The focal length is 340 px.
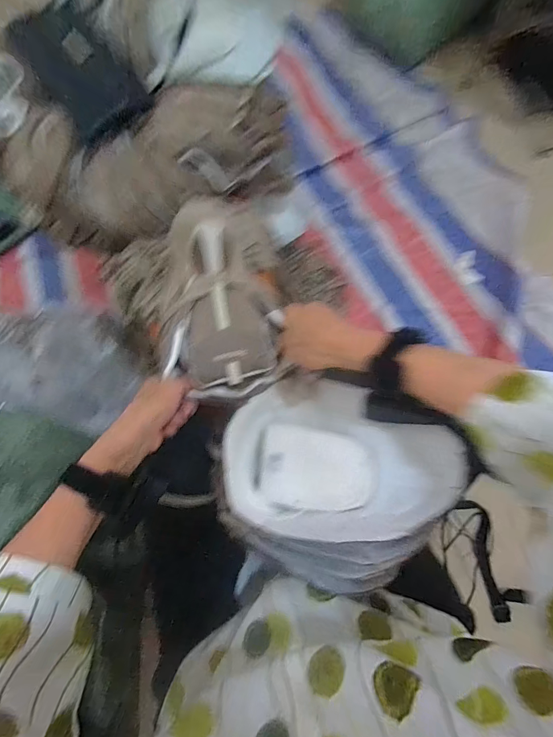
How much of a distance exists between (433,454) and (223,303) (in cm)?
26.9

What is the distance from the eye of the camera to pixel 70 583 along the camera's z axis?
27.2 centimetres

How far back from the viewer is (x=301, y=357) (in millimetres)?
349

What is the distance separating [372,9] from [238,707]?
1.60 metres

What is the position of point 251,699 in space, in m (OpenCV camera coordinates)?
(-0.018, 0.241, 0.240)

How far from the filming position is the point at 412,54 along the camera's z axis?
109.8 centimetres

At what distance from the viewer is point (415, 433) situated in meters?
0.32

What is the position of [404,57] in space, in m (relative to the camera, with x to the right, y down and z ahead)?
(0.400, -0.968, 1.111)

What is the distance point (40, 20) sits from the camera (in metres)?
0.49

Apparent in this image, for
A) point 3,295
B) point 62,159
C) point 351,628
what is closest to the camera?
point 351,628

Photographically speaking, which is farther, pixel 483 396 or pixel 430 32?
pixel 430 32

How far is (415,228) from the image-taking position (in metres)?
0.97

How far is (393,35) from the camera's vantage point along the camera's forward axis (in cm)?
109.2

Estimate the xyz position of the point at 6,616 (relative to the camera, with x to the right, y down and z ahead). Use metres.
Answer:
(-0.188, 0.174, 0.236)

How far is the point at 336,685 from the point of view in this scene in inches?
8.82

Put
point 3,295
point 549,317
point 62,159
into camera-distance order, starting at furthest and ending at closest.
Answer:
point 3,295, point 549,317, point 62,159

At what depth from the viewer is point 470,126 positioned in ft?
3.22

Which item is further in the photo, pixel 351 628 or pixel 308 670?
pixel 351 628

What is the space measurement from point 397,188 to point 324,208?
0.23 m

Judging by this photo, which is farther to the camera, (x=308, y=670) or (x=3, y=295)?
(x=3, y=295)

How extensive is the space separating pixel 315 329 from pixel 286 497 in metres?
0.19

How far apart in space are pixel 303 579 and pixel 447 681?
179mm

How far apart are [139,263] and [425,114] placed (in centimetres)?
102.6
